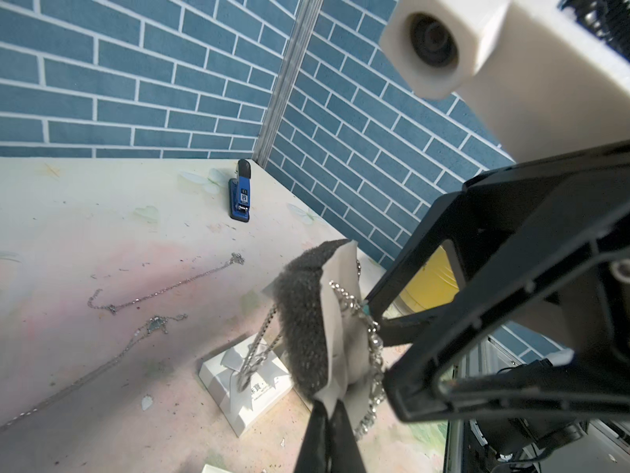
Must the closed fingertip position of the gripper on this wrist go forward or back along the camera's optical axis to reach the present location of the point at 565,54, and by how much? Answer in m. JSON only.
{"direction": "back", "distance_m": 0.019}

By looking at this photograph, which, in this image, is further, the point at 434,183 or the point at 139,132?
the point at 434,183

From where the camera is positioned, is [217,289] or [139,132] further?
[139,132]

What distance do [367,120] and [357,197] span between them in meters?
0.181

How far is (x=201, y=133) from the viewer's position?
0.652 metres

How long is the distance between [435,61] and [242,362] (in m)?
0.290

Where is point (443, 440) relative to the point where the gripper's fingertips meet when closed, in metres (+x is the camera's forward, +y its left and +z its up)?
(0.260, -0.180, -0.216)

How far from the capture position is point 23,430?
0.198 meters

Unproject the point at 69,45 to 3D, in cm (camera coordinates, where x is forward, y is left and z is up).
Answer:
(40.8, 34.3, 25.0)

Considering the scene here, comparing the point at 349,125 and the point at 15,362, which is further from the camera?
the point at 349,125

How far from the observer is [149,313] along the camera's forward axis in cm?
30.7

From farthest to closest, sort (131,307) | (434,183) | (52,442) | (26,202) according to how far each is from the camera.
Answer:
(434,183) > (26,202) > (131,307) > (52,442)

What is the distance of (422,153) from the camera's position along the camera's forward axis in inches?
24.65

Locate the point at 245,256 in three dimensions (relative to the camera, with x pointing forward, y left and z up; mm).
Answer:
(454, 116, -34)

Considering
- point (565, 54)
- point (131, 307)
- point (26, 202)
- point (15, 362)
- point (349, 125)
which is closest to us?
point (565, 54)

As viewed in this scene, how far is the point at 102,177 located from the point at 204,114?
265 mm

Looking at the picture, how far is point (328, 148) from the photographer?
0.738 m

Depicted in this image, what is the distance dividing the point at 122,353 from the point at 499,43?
1.139 ft

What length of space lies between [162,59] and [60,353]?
0.471 metres

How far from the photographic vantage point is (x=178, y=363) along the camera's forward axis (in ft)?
0.917

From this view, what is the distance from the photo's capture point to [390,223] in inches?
27.47

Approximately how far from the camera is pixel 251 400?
256 mm

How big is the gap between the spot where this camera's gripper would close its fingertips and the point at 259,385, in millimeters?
209

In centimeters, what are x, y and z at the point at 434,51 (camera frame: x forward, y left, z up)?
(9.0, -4.0, 5.7)

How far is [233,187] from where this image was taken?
0.568 m

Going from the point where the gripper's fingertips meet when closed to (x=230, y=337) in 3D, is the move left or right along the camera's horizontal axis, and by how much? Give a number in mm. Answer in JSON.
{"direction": "left", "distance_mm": 109}

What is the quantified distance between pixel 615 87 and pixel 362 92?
0.663 m
